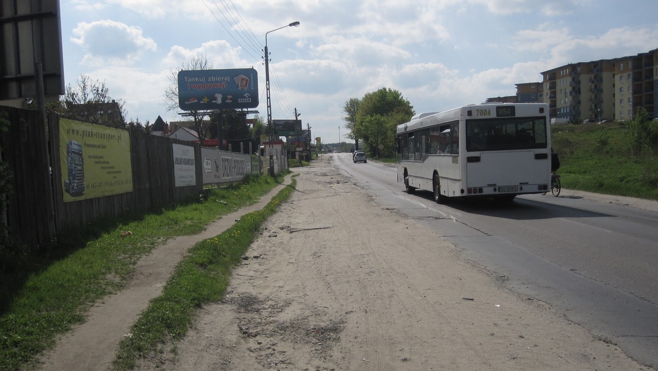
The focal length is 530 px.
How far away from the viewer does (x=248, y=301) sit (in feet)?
23.1

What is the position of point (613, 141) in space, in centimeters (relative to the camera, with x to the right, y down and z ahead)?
(2717, -421, 5091)

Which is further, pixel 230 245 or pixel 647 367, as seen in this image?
pixel 230 245

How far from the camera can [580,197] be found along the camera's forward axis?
1848 centimetres

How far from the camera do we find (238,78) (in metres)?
42.0

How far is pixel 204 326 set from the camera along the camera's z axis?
19.2 feet

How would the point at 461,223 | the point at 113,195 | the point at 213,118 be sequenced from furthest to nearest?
the point at 213,118
the point at 461,223
the point at 113,195

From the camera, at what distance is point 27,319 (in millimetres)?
5023

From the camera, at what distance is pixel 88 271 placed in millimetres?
6902

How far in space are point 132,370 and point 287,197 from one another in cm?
1942

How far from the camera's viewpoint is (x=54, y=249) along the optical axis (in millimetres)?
7852

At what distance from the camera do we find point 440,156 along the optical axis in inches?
690

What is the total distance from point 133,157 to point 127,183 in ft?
2.64

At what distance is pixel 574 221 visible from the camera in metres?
12.5

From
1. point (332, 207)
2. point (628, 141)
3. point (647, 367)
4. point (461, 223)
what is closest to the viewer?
point (647, 367)

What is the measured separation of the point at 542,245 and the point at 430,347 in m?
5.73

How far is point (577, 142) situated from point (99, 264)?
55.9 metres

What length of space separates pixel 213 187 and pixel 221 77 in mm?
22045

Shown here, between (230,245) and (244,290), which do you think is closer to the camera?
(244,290)

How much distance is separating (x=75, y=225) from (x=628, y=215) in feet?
41.5

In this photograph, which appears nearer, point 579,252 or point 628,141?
point 579,252

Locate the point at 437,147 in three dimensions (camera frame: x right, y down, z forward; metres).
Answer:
(3.63, -1.26, 17.89)

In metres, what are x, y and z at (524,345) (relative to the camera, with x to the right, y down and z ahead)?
(1.81, 1.48, 4.95)
